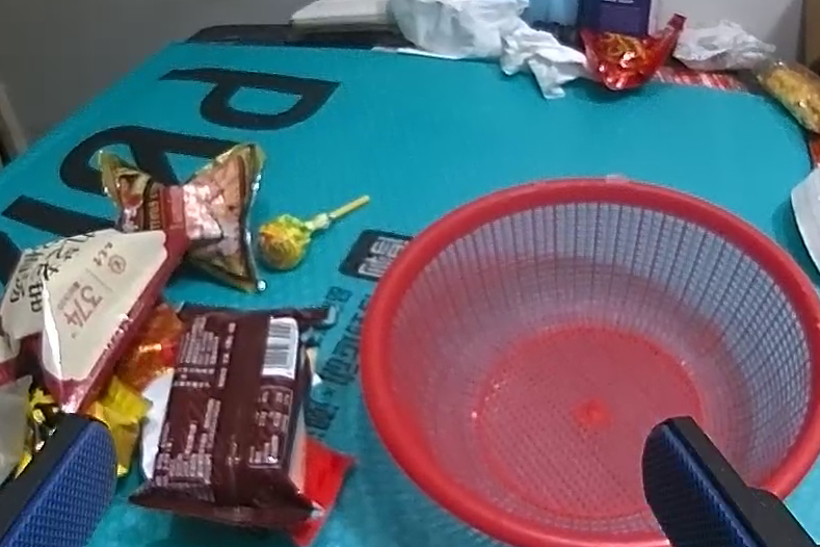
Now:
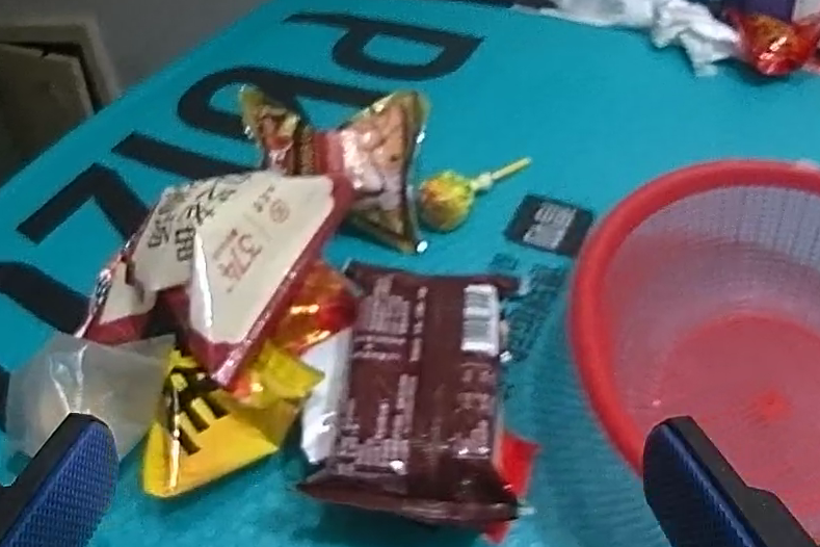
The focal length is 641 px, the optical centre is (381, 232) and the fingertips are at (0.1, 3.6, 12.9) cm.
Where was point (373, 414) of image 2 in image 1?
[184, 434]
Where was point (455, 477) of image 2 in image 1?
[252, 485]
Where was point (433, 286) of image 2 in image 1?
[241, 321]
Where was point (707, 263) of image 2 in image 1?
[526, 281]
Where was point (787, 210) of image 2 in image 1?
[603, 223]
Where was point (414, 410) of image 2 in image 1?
[217, 429]
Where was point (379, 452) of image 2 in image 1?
[187, 466]
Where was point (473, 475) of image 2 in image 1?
[268, 483]
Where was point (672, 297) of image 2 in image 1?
[490, 316]
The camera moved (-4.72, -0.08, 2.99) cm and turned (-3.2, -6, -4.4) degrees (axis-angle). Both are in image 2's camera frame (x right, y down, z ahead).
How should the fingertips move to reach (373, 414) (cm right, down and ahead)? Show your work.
In image 1: (184, 434)
Lens distortion: too large to triangulate
Estimated depth ≈ 18.1 cm
Right of the camera ≈ -0.2 cm
Down from the camera ≈ 5.3 cm
From the fingertips = (right, down, depth) − fingertips = (-0.2, 5.3, 18.1) − (0.1, 3.6, 12.9) = (-0.3, 1.7, 5.2) cm
If I closed now, would that point be between the fingertips? no
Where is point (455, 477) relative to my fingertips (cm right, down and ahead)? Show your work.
In image 1: (252, 485)
Lens distortion: too large to triangulate
Estimated depth ≈ 16.9 cm
Right of the camera ≈ 2.1 cm
Down from the camera ≈ 6.8 cm
From the fingertips = (right, down, depth) − fingertips = (2.1, 6.8, 16.9) − (0.1, 3.6, 12.9) = (2.0, 3.2, 4.0) cm
If I closed now, would that point be between the fingertips? no
